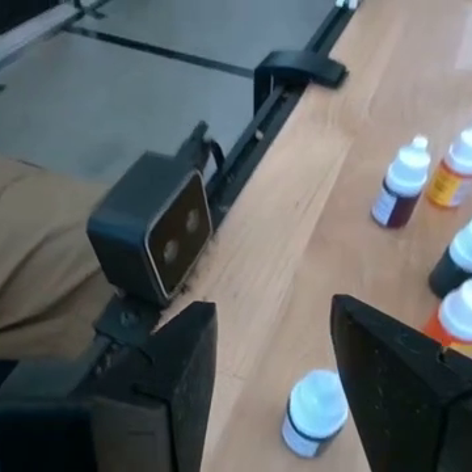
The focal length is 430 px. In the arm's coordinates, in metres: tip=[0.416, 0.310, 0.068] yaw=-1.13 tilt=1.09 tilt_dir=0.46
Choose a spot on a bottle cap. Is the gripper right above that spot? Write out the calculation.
Bottle cap: at (317, 397)
Spot straight below the gripper: (269, 405)
Error right in the picture ~ 0.013 m
Error up in the picture ~ -0.010 m
Picture right, in the arm's axes = (cos(yaw), sin(yaw)) = (cos(-1.13), sin(-1.13)) = (0.427, -0.904)
Picture up, in the arm's axes = (-sin(yaw), cos(yaw)) = (0.904, 0.427)
Move = error right * picture right + error up * picture up = 0.013 * (0.427, -0.904) + (-0.010) * (0.904, 0.427) = (-0.003, -0.016) m
Target = tip + move = (0.416, 0.310) + (-0.003, -0.016) = (0.413, 0.294) m
Length of the move = sqrt((-0.003)**2 + (-0.016)**2) = 0.016 m
Lined up (within 0.02 m)? 0.016 < 0.02, so yes
